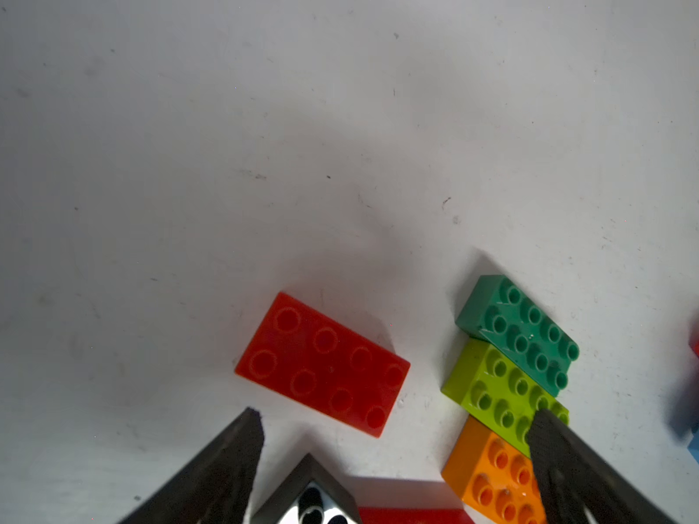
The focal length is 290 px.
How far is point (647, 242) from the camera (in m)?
0.227
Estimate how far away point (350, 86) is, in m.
0.151
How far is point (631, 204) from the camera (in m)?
0.224
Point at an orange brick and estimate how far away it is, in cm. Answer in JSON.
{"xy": [487, 472], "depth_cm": 13.8}
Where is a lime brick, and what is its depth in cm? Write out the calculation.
Position in the image: (496, 391)
Edge pixels: (485, 424), (524, 373)
Size in the image = sqrt((524 - 485)^2 + (424 - 373)^2) = 64 px
Real size ≈ 3.0 cm
Depth = focal length * real size / size in the image = 290 * 3.0 / 64 = 13.6 cm
